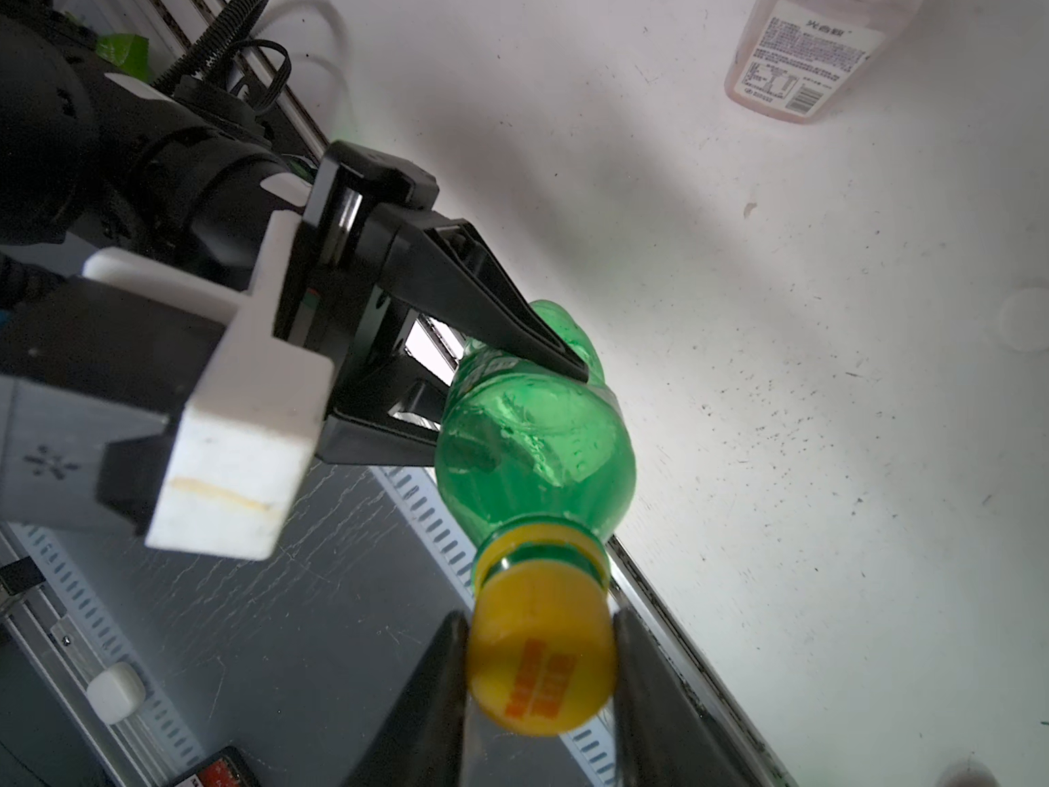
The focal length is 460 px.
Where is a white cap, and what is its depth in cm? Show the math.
Pixel: (1030, 318)
Edge pixels: (1034, 288), (1034, 352)
Apparent size = 352 - 288 = 64 px
Real size: about 4.0 cm
Depth = focal length * real size / apparent size = 460 * 4.0 / 64 = 28.8 cm
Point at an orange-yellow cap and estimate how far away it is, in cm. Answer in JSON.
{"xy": [539, 659], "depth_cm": 7.9}
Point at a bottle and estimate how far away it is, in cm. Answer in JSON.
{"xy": [534, 437], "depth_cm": 12.9}
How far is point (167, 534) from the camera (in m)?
0.080
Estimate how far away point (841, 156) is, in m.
0.309
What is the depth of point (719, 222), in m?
0.327
